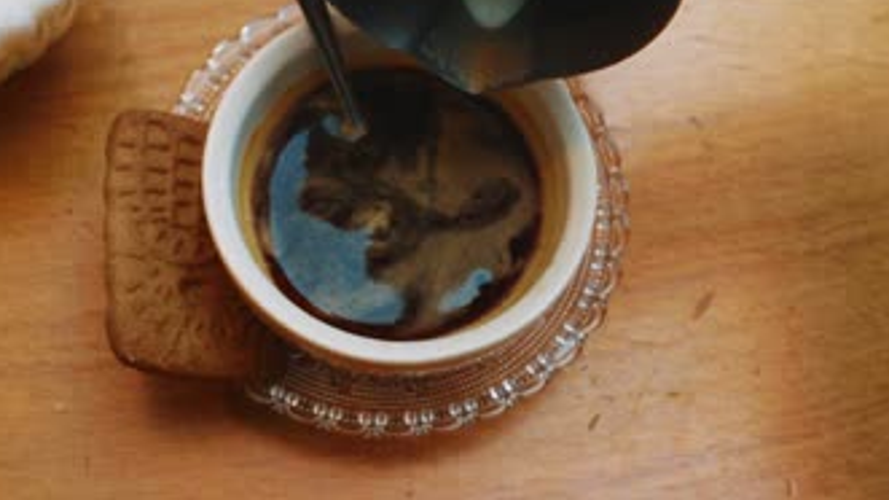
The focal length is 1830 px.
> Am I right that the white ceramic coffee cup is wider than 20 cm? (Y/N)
N
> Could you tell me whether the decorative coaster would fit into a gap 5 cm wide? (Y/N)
N
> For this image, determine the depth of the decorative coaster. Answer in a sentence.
Relative to the camera, the decorative coaster sits at a depth of 41.8 cm.
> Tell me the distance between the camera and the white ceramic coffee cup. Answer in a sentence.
The white ceramic coffee cup appears at a camera distance of 38.6 cm.
